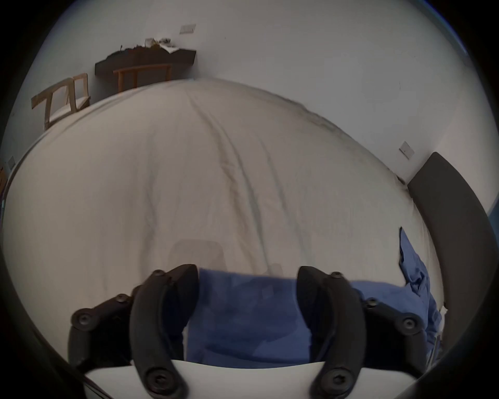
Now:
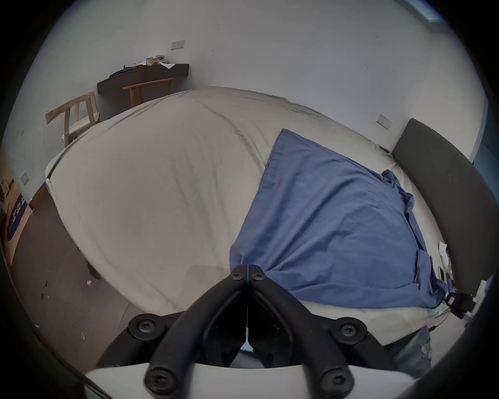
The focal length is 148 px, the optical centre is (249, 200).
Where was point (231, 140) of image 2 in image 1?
[207, 191]
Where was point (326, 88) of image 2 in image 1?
[351, 101]
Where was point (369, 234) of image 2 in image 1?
out of view
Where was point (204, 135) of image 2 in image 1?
[155, 173]
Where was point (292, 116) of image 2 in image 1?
[314, 131]
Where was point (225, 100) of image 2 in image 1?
[227, 96]
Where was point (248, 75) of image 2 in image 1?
[262, 70]
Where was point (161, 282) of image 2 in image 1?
out of view
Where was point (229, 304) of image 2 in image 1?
on the gripper
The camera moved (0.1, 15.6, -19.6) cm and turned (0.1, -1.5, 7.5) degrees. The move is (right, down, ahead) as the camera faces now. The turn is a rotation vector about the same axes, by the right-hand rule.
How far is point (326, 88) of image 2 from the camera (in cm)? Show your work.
In image 1: (351, 101)
Lens distortion: too large to triangulate
Estimated depth ≈ 93.5 cm
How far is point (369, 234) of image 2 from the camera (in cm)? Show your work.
In image 1: out of view, so can't triangulate
Estimated depth ≈ 24.0 cm
